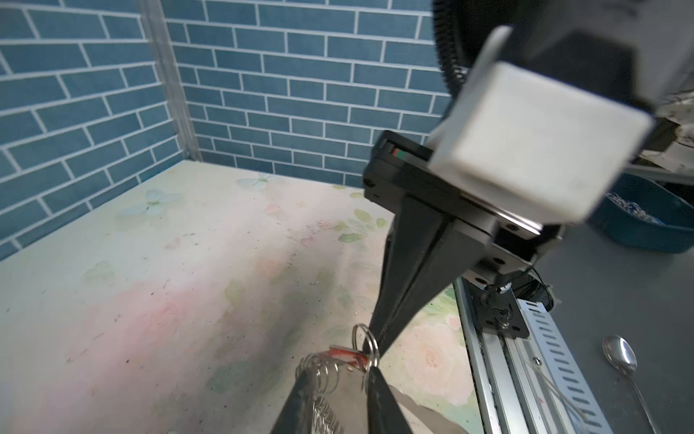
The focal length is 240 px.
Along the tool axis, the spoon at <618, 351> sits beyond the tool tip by 0.154 meters.
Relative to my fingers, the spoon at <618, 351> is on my right.
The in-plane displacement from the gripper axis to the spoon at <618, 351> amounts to 0.364 meters right and 0.183 meters down.
